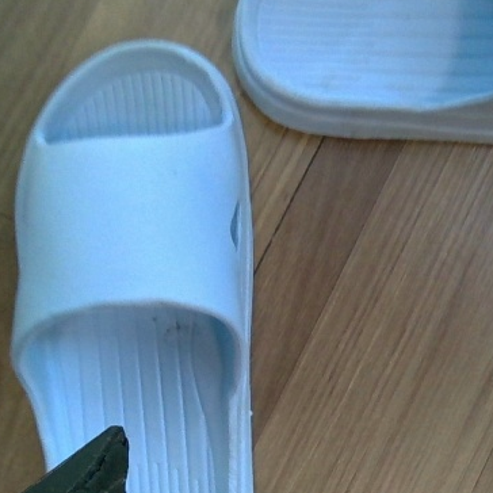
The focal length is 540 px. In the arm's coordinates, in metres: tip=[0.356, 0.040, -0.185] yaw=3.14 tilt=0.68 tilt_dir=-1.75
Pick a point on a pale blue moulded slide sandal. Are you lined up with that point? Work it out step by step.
Pale blue moulded slide sandal: pixel (134, 233)
Where the gripper would land if lowered vertically: (274, 418)
Error right in the image ≈ -0.058 m
Error up in the image ≈ 0.068 m
Image right, in the arm's axes = (cos(yaw), sin(yaw)) = (cos(3.14), sin(3.14)) = (-1.000, 0.002)
Image up, in the arm's axes = (-sin(yaw), cos(yaw)) = (-0.002, -1.000)
Move = error right · image right + error up · image up = -0.058 · (-1.000, 0.002) + 0.068 · (-0.002, -1.000) = (0.058, -0.068) m
New position = tip + move = (0.356, 0.040) + (0.058, -0.068) = (0.414, -0.028) m
Length of the move = √(0.058² + (-0.068)²) = 0.089 m
Lined up (within 0.02 m)? 0.089 ≥ 0.02, so no
